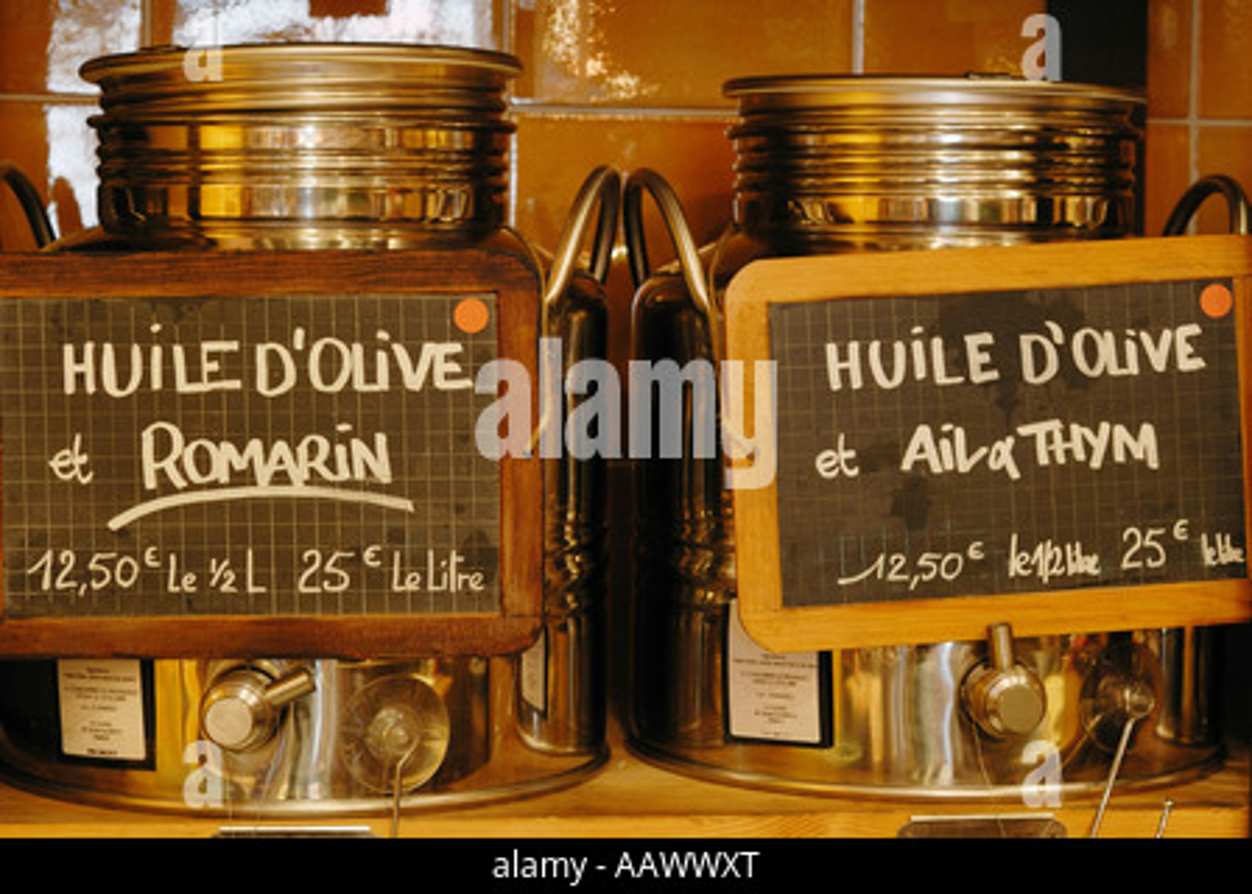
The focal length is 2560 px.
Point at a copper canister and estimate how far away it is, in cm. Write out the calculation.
Pixel: (688, 507)
Edge pixels: (878, 82), (895, 792)
Size in the image = √((895 - 878)² + (792 - 82)²) = 710 px
Real size ≈ 34.9 cm
Distance = focal length × real size / size in the image = 2560 × 34.9 / 710 = 125.8 cm
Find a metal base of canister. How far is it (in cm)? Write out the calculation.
Pixel: (901, 789)
Edge pixels: (627, 744), (1214, 772)
Size in the image = √((1214 - 627)² + (772 - 744)²) = 588 px
Real size ≈ 29.8 cm
Distance = focal length × real size / size in the image = 2560 × 29.8 / 588 = 129.7 cm
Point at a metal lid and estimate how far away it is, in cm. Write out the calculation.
Pixel: (297, 76)
Edge pixels: (85, 76), (515, 71)
Size in the image = √((515 - 85)² + (76 - 71)²) = 430 px
Real size ≈ 20.4 cm
Distance = focal length × real size / size in the image = 2560 × 20.4 / 430 = 121.5 cm
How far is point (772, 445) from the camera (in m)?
1.227
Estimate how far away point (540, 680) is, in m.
1.271
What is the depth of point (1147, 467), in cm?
125.1
